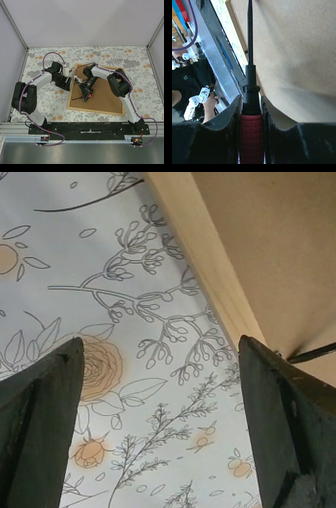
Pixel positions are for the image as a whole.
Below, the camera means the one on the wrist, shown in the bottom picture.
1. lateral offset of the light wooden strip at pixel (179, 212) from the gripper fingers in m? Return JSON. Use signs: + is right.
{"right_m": 0.008}
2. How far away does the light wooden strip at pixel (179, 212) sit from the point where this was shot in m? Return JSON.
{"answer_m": 0.146}
